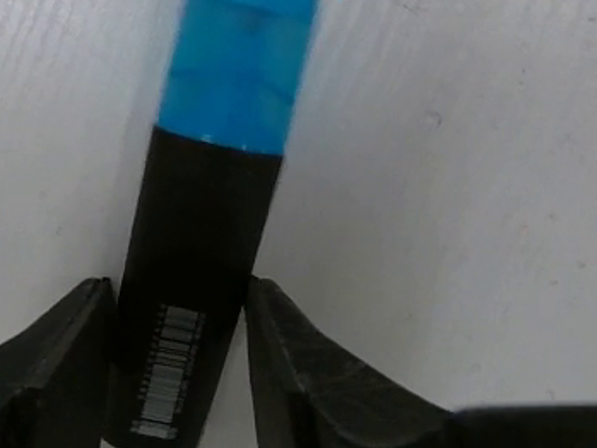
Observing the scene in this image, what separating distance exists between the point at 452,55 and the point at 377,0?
0.066 feet

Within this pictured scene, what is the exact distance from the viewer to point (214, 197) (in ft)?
0.42

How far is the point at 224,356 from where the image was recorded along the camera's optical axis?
14.7cm

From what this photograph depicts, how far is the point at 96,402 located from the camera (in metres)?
0.12

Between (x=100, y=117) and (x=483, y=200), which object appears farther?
(x=483, y=200)

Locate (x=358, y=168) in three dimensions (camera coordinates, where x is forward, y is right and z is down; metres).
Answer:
(0.148, 0.013, -0.012)

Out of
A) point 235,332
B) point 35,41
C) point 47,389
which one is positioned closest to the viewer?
point 47,389

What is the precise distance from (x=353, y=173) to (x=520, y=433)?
0.11m

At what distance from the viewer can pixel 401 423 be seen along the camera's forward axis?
7.3cm

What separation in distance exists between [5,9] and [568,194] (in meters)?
0.13

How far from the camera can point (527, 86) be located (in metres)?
0.15

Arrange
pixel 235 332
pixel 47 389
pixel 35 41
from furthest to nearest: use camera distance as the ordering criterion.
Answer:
pixel 235 332 > pixel 35 41 > pixel 47 389

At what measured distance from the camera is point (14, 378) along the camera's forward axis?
84 mm

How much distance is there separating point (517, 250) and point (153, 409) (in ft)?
0.29

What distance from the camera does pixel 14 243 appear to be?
0.14 metres

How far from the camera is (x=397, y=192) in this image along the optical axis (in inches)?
5.95

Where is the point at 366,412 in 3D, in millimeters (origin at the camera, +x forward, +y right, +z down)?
(77, 7, 21)

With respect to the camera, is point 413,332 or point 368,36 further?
point 413,332

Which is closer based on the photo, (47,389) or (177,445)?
(47,389)

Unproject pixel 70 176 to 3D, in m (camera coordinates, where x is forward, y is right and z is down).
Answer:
(0.136, -0.048, -0.010)

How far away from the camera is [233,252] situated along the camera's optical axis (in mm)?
134

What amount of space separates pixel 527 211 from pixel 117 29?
0.10 m

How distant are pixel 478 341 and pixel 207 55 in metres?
0.09
